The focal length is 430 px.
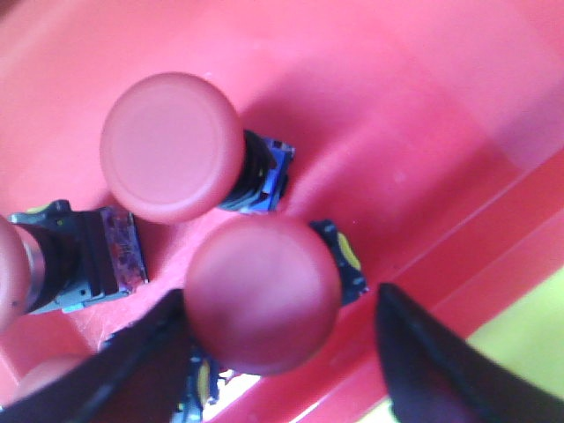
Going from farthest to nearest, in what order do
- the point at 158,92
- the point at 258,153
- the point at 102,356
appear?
the point at 258,153 → the point at 158,92 → the point at 102,356

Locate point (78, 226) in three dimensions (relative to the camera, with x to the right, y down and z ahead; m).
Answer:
(-0.071, 0.009, 0.155)

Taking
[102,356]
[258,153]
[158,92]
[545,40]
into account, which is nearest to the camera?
[102,356]

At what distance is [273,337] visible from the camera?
99 mm

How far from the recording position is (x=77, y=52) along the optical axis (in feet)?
0.656

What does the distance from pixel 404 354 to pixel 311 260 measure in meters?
0.028

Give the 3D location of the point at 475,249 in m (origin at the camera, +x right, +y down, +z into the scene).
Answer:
(0.067, 0.017, 0.149)

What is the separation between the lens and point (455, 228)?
16.7 cm

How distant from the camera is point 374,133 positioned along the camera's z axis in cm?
17.4

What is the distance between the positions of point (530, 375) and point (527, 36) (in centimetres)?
12.7

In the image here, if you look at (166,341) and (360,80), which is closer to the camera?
(166,341)

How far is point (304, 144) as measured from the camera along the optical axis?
179 mm

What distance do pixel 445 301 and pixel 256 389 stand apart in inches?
3.32

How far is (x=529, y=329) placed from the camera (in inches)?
6.41

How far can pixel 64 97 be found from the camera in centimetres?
20.0

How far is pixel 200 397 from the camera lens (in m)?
0.136

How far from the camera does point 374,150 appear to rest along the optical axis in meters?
0.174

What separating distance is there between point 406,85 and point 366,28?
29 mm

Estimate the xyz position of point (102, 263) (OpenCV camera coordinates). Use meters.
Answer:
(-0.065, 0.023, 0.161)

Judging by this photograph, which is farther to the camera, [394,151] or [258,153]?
[394,151]

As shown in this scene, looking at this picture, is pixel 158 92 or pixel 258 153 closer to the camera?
pixel 158 92

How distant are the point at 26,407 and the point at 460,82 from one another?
0.169 metres

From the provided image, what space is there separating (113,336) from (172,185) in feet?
0.361
